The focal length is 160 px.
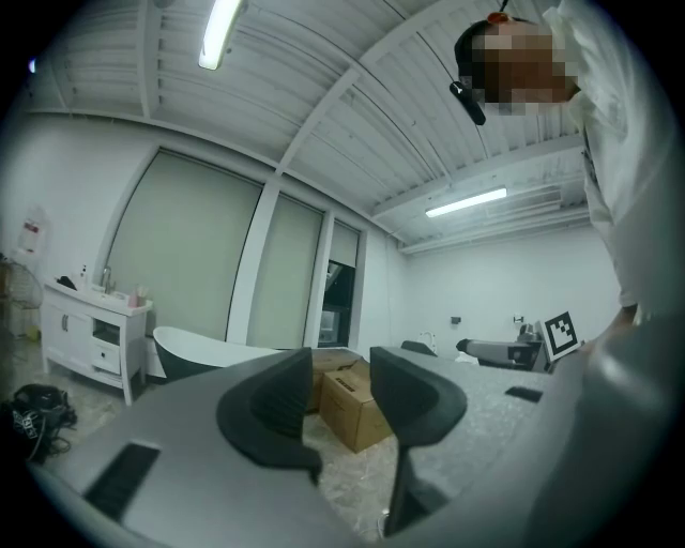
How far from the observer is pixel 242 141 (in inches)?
56.39

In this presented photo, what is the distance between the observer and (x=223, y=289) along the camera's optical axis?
1542 mm

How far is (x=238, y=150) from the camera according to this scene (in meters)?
1.464

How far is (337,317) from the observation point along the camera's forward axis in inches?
110.76

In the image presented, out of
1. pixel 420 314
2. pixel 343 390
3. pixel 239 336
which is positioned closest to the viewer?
pixel 343 390

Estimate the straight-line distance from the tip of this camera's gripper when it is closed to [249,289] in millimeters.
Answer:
1848

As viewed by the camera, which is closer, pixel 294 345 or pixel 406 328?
pixel 294 345

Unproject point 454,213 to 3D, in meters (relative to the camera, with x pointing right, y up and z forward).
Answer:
(2.042, 1.040, 2.501)

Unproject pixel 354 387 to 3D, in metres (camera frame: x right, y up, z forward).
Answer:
(0.104, -0.953, 1.137)

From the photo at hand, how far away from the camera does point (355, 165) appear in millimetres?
1921

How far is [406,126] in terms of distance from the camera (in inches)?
51.09

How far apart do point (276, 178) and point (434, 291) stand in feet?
11.640

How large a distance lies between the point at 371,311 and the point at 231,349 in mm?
2162

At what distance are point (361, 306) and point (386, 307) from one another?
2.310ft

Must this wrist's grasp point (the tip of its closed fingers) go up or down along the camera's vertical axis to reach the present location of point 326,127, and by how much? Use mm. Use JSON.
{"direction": "up", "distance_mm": 1617}

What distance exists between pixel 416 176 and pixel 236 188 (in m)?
2.419

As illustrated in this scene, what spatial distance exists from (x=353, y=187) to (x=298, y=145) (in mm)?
1090

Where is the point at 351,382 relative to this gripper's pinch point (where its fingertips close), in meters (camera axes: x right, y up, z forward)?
(0.075, -0.913, 1.115)

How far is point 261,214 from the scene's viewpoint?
180.2cm

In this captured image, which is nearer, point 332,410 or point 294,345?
point 332,410

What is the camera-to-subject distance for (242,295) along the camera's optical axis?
1.576m

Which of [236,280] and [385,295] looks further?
[385,295]

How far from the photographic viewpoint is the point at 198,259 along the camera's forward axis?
54.98 inches

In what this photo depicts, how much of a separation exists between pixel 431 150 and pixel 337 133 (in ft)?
3.392

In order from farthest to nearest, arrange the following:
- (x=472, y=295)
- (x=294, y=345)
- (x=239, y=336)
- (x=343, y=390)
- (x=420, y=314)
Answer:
(x=420, y=314) → (x=472, y=295) → (x=294, y=345) → (x=239, y=336) → (x=343, y=390)

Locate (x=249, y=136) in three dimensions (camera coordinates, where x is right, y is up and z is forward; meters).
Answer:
(-1.110, 1.622, 1.453)

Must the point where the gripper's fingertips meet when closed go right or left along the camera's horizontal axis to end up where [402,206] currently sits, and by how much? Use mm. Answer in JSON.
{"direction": "right", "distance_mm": 942}
